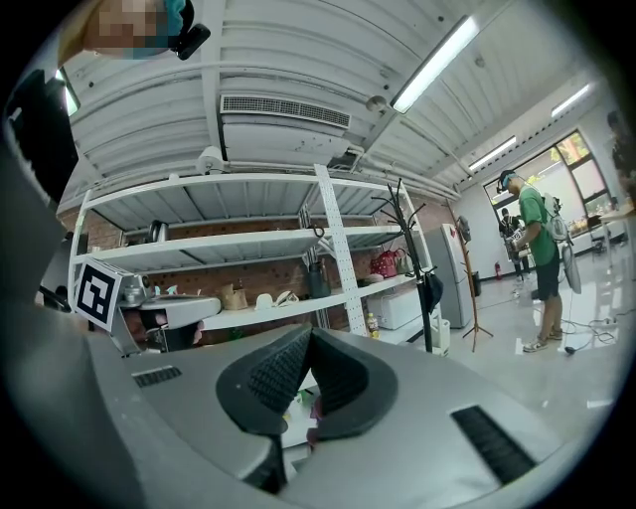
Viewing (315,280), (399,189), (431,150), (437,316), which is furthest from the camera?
(431,150)

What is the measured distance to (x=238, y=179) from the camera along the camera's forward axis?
2.676ft

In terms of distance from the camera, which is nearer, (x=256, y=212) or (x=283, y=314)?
(x=283, y=314)

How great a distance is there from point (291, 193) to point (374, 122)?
61.81 inches

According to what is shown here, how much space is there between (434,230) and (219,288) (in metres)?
2.74

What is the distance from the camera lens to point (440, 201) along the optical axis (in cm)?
327.4

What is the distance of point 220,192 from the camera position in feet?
3.05

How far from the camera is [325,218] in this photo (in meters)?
1.70

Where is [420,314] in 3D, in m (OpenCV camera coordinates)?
(0.963, 0.559, 1.155)

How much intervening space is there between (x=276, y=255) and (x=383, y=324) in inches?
43.55

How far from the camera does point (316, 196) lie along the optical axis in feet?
4.19

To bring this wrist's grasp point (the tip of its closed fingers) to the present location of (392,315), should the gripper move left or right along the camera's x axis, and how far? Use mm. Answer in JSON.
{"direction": "right", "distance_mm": 604}

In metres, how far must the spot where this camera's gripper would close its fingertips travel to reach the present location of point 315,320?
1.45

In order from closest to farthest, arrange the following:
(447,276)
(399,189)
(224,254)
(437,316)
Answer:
(224,254)
(437,316)
(399,189)
(447,276)

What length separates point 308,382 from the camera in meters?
0.67

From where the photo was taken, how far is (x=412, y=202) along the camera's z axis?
2.65 meters

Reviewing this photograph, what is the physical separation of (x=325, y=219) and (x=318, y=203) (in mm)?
328

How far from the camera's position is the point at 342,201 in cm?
143.5

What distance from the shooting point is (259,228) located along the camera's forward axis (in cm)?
144.1

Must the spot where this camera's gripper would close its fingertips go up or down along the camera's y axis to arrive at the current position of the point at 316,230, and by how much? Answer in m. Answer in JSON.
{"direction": "up", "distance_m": 0.195}

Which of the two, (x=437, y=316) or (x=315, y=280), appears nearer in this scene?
(x=315, y=280)

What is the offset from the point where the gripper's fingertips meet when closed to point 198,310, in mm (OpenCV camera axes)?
(-144, 21, 51)

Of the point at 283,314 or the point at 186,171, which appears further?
the point at 186,171

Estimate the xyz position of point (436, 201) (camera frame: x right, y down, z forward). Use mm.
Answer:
(3139, -1353, 3159)

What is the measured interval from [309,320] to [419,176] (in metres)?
2.93

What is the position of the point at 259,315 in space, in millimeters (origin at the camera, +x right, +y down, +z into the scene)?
(-274, 307, 686)

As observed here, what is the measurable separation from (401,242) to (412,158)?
5.413 feet
